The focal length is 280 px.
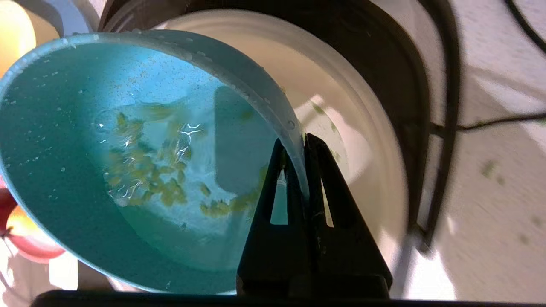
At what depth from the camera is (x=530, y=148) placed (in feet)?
0.905

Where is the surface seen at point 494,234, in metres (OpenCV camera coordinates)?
(0.234, 0.085, 0.285)

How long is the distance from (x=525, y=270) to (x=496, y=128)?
0.491ft

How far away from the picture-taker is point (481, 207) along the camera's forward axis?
288 millimetres

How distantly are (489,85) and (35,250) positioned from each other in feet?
2.256

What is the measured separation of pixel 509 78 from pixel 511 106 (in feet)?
0.097

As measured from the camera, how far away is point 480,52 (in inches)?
11.19

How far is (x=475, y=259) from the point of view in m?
0.291

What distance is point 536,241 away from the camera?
0.903 feet

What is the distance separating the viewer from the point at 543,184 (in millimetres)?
273

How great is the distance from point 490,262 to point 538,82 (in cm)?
19.3

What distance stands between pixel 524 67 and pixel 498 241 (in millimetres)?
183

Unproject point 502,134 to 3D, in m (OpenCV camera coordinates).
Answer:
(0.239, -0.020, 0.282)

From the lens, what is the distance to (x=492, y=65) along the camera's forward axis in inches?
11.17

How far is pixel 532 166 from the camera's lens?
27.5cm

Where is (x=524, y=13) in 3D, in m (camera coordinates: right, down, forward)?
(0.257, -0.143, 0.277)

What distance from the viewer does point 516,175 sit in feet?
0.918

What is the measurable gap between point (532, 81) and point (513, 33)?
2.11 inches
